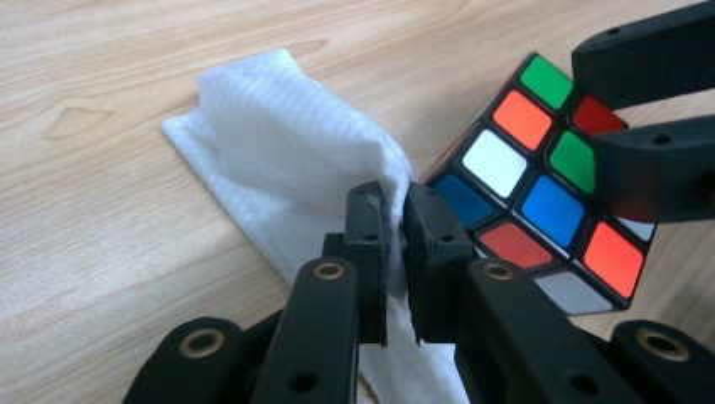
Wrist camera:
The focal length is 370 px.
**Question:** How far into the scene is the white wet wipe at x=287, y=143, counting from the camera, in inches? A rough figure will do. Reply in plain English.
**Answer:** That's 4 inches.

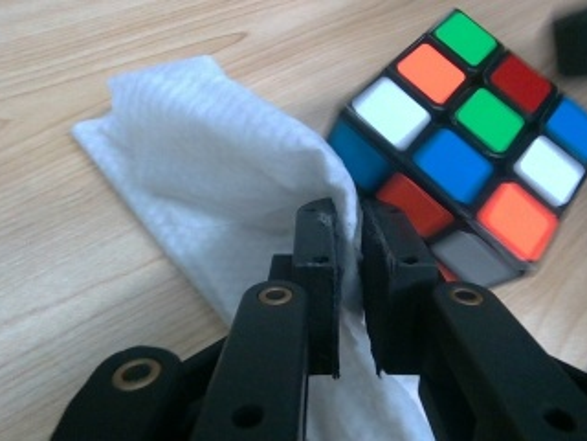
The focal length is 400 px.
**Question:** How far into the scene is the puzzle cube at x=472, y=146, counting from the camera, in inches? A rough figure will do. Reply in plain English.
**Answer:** That's 4 inches.

